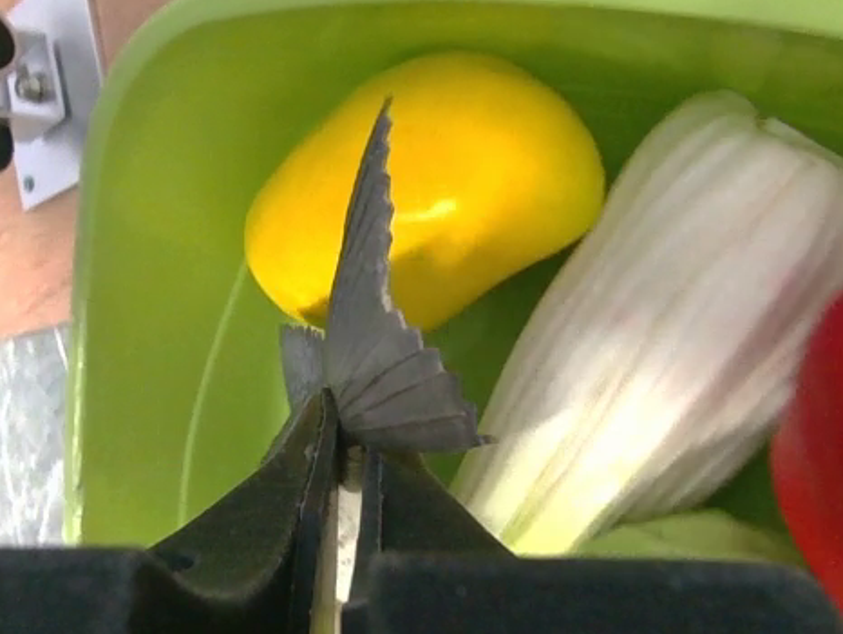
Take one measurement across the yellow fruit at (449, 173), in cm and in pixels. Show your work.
Real size ≈ 9.5 cm
Endpoints: (263, 289), (565, 103)
Size in pixels = sqrt((565 - 263)^2 + (289 - 103)^2) = 355 px
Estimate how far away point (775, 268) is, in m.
0.144
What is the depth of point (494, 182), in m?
0.185
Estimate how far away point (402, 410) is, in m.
0.118
